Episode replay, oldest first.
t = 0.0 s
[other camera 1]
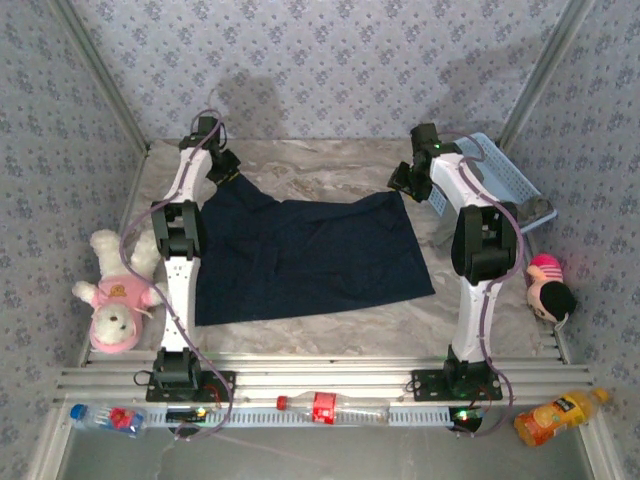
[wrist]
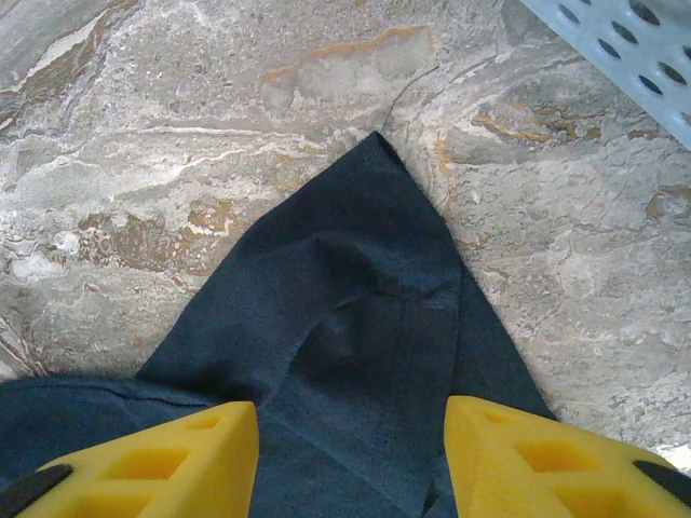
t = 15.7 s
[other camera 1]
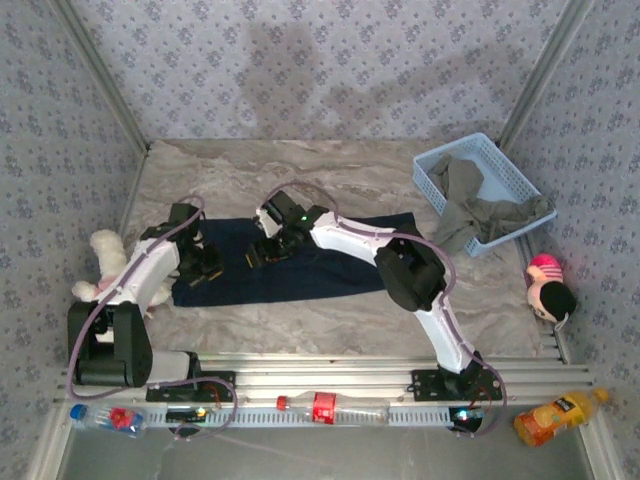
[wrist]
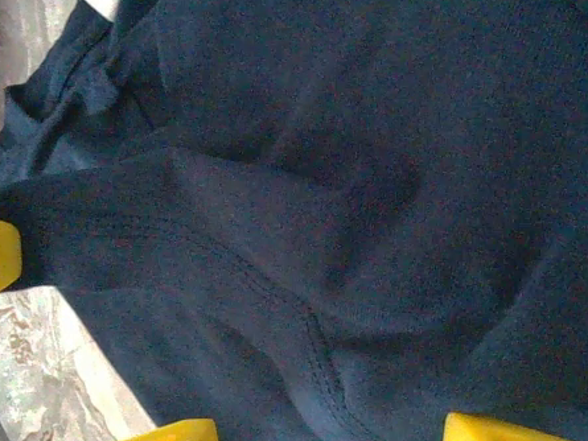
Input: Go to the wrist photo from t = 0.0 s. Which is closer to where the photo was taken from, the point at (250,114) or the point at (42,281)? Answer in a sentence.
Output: Between the point at (250,114) and the point at (42,281), the one that comes first in depth is the point at (250,114).
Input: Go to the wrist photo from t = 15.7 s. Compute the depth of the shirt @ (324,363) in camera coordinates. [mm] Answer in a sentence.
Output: Seen from the camera, the shirt @ (324,363) lies at a depth of 129 mm.
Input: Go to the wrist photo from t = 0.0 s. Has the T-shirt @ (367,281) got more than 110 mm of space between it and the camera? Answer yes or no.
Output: Yes
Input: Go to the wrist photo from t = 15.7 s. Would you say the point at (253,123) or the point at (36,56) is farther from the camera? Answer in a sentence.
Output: Between the point at (253,123) and the point at (36,56), the more distant from the lens is the point at (36,56).
